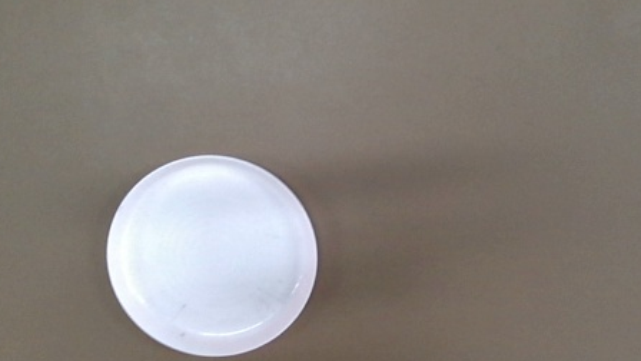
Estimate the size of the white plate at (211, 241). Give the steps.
Physical size: about 18.4 cm
Edges: (108, 256), (316, 256)
Size in the image = 316 - 108 = 208 px
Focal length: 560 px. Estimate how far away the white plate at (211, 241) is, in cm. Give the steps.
Distance from the camera = focal length * physical size / size in the image = 560 * 18.4 / 208 = 49.5 cm
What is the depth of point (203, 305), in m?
0.518
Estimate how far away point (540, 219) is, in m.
0.522
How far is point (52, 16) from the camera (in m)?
0.451
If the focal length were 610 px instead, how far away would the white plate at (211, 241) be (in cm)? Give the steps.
Distance from the camera = focal length * physical size / size in the image = 610 * 18.4 / 208 = 54.0 cm
